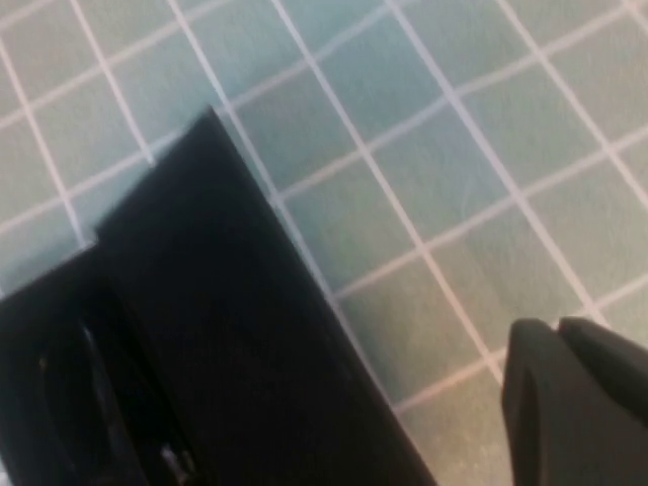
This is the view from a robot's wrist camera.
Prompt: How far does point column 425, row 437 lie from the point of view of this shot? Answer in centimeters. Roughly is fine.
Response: ~23 centimeters

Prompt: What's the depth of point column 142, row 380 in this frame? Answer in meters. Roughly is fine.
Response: ~0.21 meters

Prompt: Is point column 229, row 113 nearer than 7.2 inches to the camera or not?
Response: Nope

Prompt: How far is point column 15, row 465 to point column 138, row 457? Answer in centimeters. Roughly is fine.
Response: ~5 centimeters

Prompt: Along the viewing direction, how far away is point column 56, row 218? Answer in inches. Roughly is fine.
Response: ~11 inches

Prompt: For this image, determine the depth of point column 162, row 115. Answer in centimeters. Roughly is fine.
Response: ~28 centimeters

